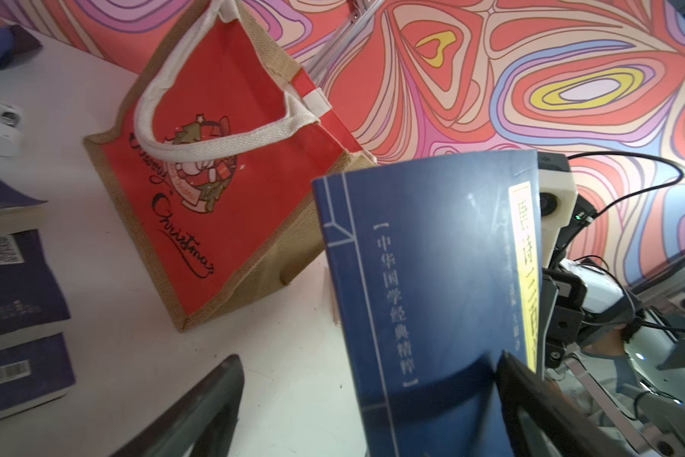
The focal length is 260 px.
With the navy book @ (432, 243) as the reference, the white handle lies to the left in the picture.
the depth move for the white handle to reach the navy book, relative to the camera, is closer
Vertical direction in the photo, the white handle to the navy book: down.
